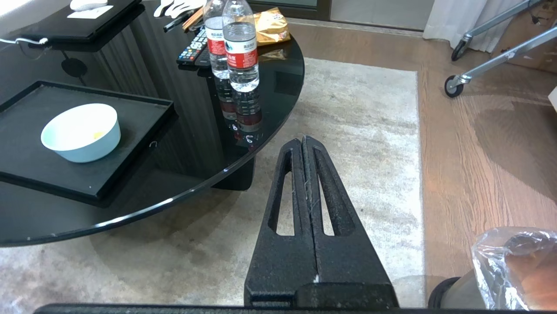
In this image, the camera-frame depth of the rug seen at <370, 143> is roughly 109.9 centimeters.
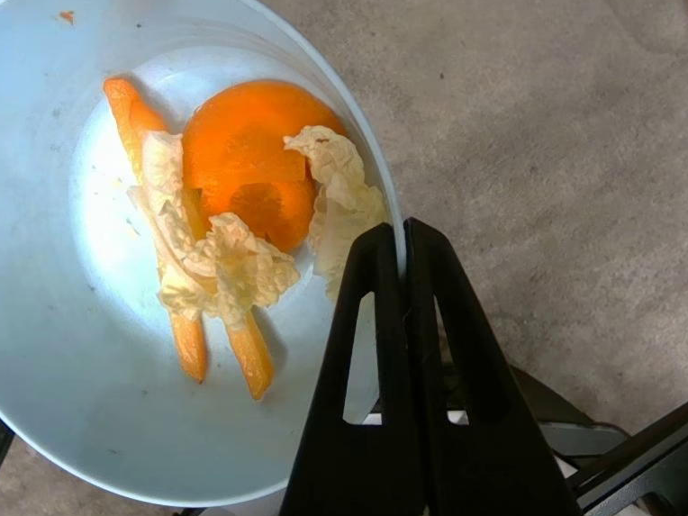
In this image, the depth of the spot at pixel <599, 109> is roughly 68.2 centimeters.
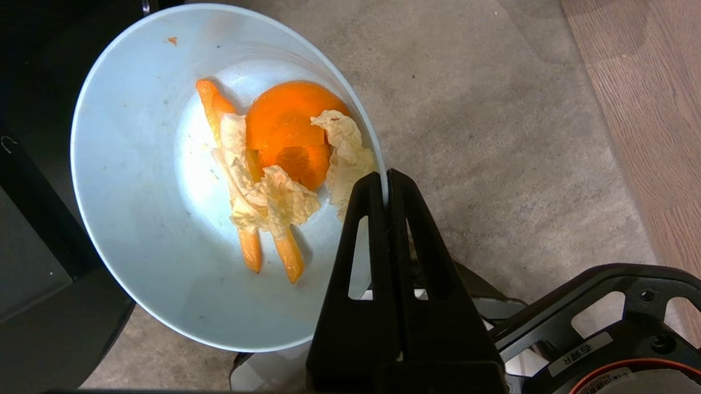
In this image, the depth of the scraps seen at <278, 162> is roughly 15.1 centimeters.
